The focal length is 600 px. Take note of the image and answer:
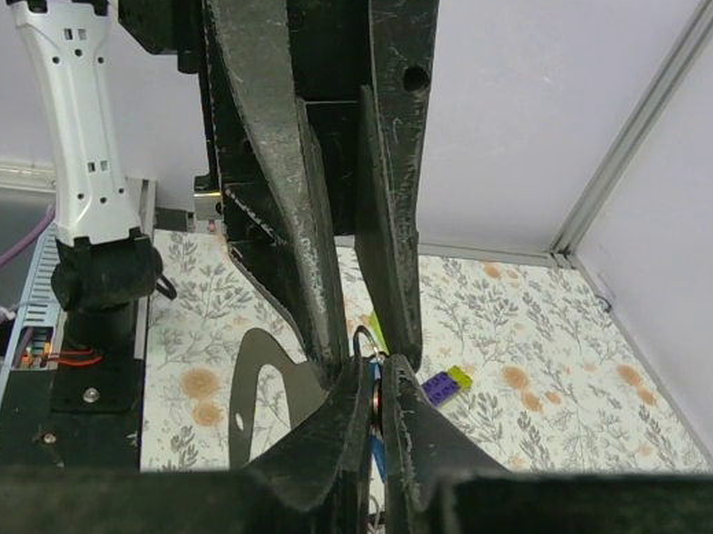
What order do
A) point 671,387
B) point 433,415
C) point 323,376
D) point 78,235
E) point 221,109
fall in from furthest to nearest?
point 671,387 → point 78,235 → point 221,109 → point 323,376 → point 433,415

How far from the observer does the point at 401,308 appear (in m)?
0.152

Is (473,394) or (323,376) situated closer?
(323,376)

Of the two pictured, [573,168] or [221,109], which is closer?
[221,109]

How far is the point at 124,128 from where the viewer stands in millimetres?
816

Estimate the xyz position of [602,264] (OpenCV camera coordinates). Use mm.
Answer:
(431, -4, 1023)

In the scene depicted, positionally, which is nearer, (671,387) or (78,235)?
(78,235)

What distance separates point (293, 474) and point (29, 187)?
0.844 metres

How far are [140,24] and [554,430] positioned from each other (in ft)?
2.091

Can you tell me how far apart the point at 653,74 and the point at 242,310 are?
0.713 metres

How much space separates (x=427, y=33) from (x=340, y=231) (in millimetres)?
76

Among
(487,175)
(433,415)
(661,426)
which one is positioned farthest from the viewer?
(487,175)

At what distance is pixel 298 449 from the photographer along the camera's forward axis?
8.6 cm

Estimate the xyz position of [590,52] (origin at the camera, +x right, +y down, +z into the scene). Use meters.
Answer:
(0.341, -0.312, 0.864)

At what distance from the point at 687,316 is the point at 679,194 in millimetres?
185

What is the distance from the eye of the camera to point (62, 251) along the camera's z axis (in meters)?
0.539

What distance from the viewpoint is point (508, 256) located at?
3.448 ft

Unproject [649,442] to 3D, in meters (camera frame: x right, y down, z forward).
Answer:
(0.383, 0.231, 0.750)

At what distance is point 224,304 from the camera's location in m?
0.733

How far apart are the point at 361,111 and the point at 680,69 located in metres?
0.892

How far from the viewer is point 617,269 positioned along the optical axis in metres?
0.983

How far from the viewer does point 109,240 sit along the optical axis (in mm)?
536

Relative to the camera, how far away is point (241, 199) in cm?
19.0
